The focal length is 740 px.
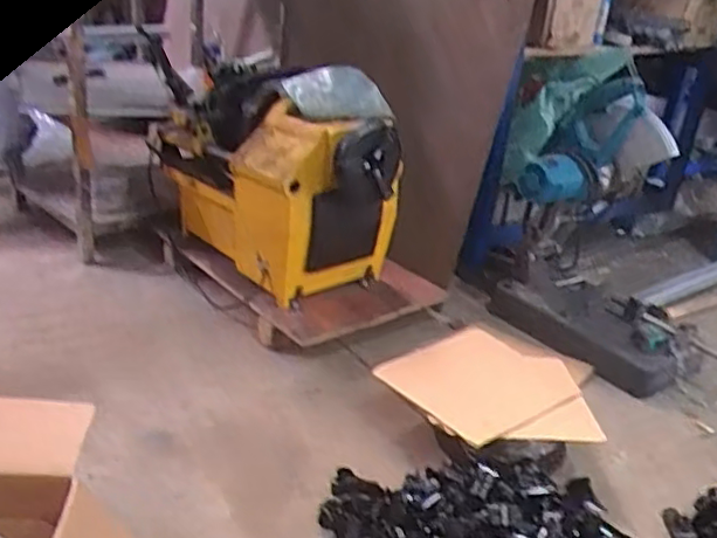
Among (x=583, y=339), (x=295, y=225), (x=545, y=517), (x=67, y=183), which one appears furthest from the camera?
(x=67, y=183)

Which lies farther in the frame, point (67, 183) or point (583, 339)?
point (67, 183)

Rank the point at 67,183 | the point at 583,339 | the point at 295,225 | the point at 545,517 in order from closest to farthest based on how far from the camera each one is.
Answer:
the point at 545,517
the point at 295,225
the point at 583,339
the point at 67,183

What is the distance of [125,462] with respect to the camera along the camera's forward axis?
47.88 inches

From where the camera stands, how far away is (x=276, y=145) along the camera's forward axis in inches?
58.52

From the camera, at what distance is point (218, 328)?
1624 millimetres

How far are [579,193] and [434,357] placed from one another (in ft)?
1.947

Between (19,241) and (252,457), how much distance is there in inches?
39.59

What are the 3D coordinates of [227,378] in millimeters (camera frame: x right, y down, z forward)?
(-255, 213, 1437)

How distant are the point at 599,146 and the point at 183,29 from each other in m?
1.386

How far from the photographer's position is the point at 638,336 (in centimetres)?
159.0

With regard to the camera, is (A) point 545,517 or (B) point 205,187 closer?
(A) point 545,517

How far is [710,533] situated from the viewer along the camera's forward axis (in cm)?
116.8

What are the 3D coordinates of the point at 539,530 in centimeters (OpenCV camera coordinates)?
(26.9, 38.7, 109.4)

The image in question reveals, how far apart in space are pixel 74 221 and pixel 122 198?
0.140m

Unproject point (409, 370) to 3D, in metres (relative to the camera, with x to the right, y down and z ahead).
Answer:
(0.092, 0.180, 1.317)

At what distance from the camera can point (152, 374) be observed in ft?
4.642

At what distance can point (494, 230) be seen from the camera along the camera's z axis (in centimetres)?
200.3

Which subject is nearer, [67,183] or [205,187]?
[205,187]

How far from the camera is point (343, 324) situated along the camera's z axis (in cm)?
156.8

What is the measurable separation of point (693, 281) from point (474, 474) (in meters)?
1.075

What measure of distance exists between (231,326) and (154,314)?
0.176 m

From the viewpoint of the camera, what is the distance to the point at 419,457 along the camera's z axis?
4.175 ft
